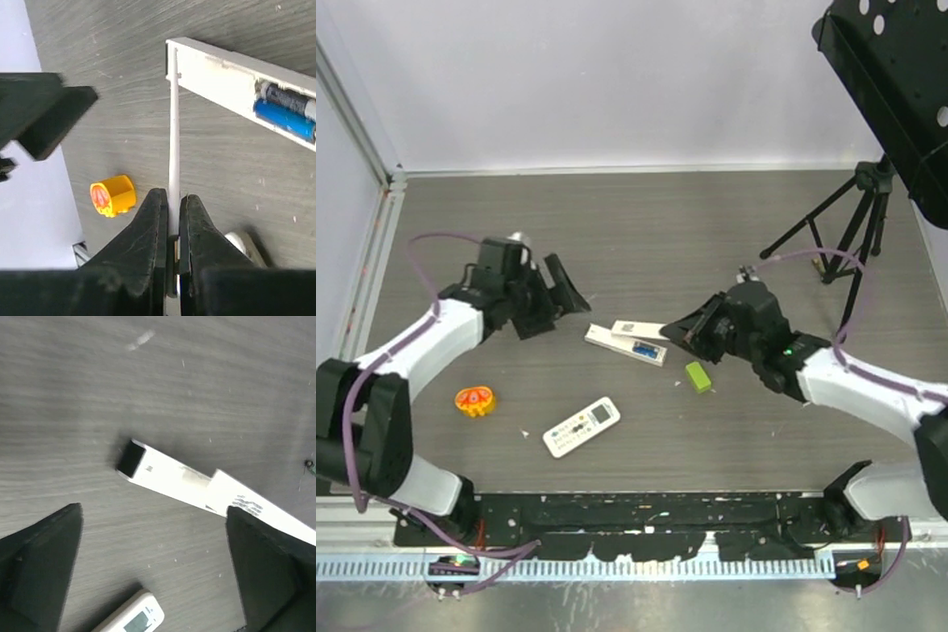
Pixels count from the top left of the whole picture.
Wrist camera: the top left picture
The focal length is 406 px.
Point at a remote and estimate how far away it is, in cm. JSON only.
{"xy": [225, 76], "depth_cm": 24.7}
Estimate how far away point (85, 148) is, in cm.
57.6
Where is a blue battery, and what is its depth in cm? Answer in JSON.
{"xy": [285, 119], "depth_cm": 21.5}
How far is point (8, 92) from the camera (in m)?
0.24
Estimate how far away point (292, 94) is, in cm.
20.9
